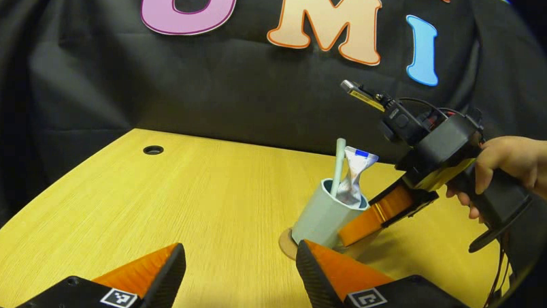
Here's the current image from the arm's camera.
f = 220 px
Prompt: Kindly provide the distance between the spot at pixel (377, 87) and the spot at pixel (195, 210).
A: 356 mm B: 206 mm C: 615 mm
Response: C

Prompt: what is distance of the spot at pixel (89, 271) to the camera
A: 149 mm B: 79 mm C: 280 mm D: 42 mm
Response: A

Prompt: The spot at pixel (195, 210) — depth?
A: 217 mm B: 151 mm C: 451 mm D: 313 mm
Response: D

Prompt: Find the distance between the spot at pixel (313, 95) and the camera.
A: 165 mm B: 251 mm C: 380 mm D: 576 mm
Response: D

Prompt: Seen from the camera, which is farther off, the spot at pixel (306, 63) or the spot at pixel (375, 247)?
A: the spot at pixel (375, 247) B: the spot at pixel (306, 63)
Response: B

